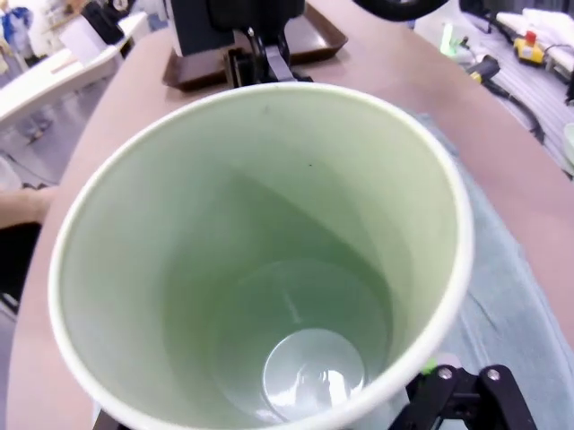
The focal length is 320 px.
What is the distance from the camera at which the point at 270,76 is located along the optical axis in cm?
17.2

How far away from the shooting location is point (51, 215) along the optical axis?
0.32 m

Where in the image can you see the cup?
(268, 269)

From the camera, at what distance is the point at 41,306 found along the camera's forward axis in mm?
242

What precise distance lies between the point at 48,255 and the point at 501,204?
0.45 m

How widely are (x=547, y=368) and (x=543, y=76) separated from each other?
3.026 ft

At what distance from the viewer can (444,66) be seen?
406mm

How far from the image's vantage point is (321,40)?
0.49 m

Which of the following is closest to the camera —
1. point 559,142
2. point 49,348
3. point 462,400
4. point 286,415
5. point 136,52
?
point 462,400

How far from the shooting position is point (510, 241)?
0.741ft

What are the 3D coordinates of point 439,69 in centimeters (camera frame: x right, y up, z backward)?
(21.7, 24.1, -40.1)

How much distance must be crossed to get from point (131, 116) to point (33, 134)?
330.3 cm

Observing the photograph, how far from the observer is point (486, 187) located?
26.1 cm

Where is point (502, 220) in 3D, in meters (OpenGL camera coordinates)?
(0.180, 0.011, -0.237)

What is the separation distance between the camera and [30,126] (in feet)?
8.00

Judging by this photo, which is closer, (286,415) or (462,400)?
(462,400)

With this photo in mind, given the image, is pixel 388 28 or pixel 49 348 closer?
pixel 49 348

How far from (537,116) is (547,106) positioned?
82 mm
